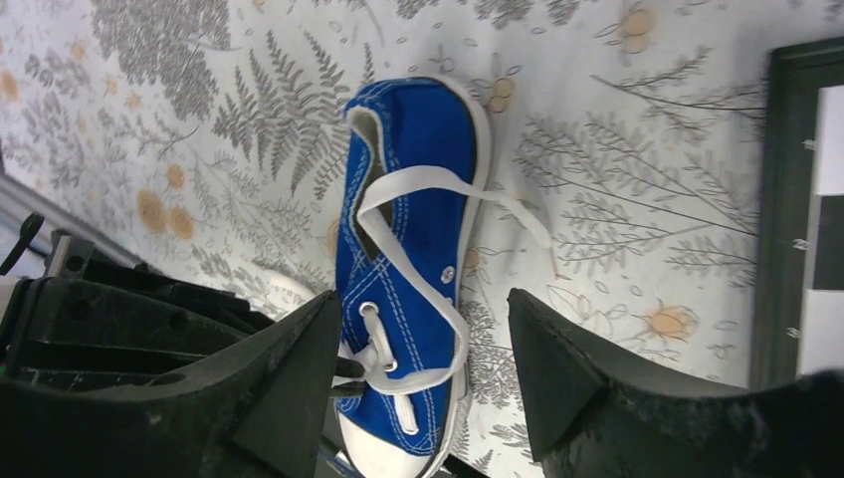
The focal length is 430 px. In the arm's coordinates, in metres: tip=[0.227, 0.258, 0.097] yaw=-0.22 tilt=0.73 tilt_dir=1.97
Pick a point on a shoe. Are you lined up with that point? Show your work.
Shoe: at (420, 146)
Where the gripper would land if it went straight down: (507, 231)
Offset right in the picture ~ -0.019 m
Offset up in the picture ~ 0.048 m
Picture right, in the arm's axes = (cos(yaw), sin(yaw)) = (cos(-0.22), sin(-0.22)) = (0.976, -0.218)
Picture up, in the arm's axes = (-sin(yaw), cos(yaw)) = (0.218, 0.976)
Move = offset right * picture right + offset up * picture up = -0.019 * (0.976, -0.218) + 0.048 * (0.218, 0.976) = (-0.008, 0.051) m
New position = tip + move = (0.227, 0.258) + (-0.008, 0.051) = (0.219, 0.309) m
Length of the move = sqrt((-0.008)**2 + 0.051**2) = 0.052 m
Lined up (within 0.02 m)? 0.052 >= 0.02, so no
